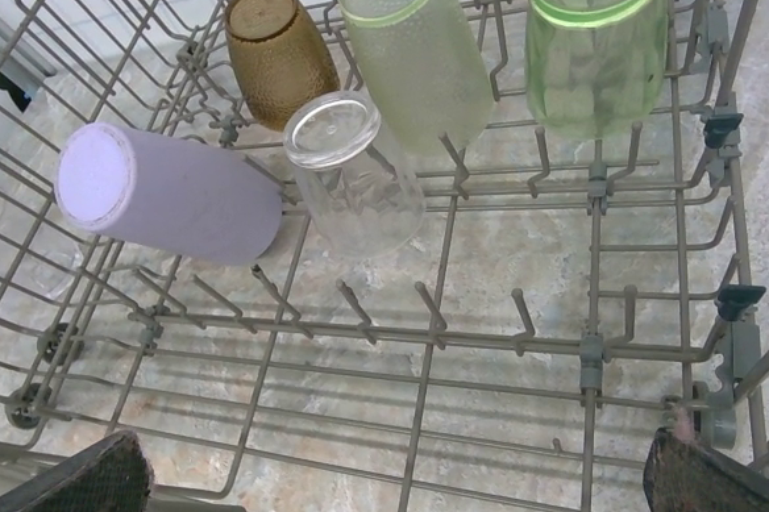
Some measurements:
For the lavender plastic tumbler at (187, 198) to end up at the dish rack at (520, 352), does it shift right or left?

Right.

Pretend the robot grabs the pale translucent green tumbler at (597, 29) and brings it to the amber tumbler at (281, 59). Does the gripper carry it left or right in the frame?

Left.

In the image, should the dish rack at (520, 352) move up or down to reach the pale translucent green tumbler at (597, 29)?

Up.

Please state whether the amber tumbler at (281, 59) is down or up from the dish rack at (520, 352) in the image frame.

Up.

